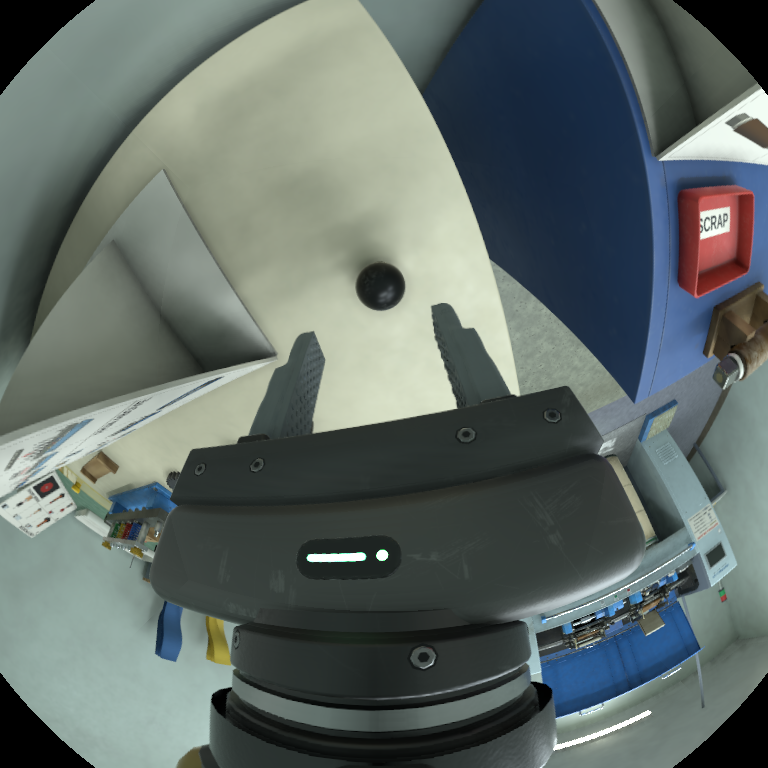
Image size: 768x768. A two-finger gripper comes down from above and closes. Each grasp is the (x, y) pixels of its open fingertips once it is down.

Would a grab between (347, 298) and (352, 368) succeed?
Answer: No

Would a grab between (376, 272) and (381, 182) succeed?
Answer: No

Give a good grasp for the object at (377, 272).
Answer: [[341, 279], [417, 276]]

